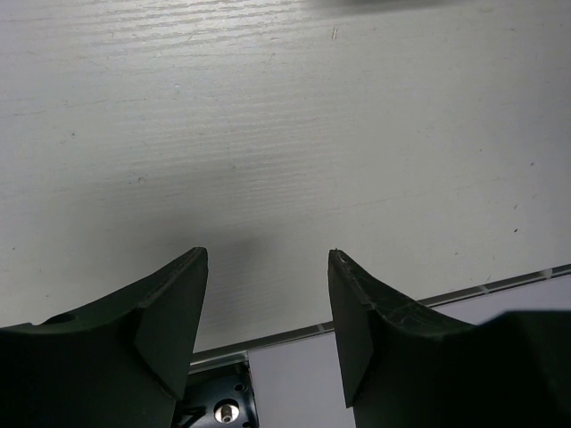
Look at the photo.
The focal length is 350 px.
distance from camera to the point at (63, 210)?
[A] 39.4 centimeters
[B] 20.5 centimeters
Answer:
B
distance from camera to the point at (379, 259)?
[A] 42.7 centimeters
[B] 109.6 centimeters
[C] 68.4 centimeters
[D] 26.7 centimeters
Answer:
D
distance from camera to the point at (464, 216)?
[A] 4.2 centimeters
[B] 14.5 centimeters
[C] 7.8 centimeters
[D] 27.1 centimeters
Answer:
D
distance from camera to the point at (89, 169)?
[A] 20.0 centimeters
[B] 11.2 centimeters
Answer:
A
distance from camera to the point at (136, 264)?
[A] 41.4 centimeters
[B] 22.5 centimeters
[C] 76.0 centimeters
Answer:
B
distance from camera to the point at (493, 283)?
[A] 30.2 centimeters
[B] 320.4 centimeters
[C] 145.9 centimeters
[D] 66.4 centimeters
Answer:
A
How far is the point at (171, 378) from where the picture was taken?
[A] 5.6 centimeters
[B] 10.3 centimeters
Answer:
B
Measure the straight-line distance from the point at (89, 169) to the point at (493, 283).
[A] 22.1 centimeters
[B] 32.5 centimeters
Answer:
B
